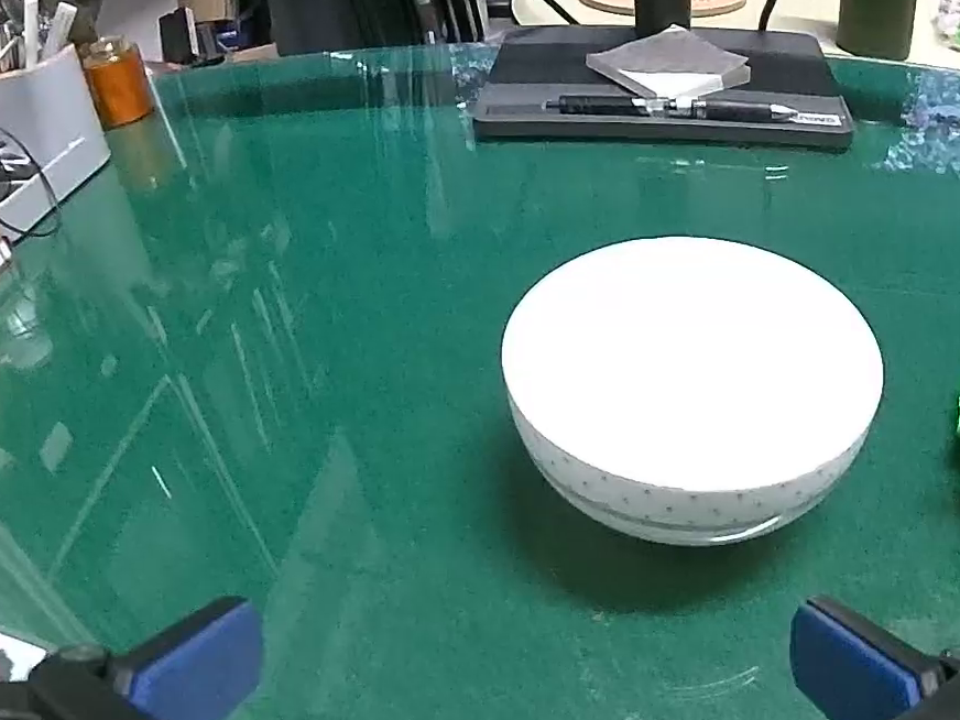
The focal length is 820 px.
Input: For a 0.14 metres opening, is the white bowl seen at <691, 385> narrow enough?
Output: Yes.
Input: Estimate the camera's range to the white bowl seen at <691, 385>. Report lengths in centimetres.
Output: 21.5 centimetres.
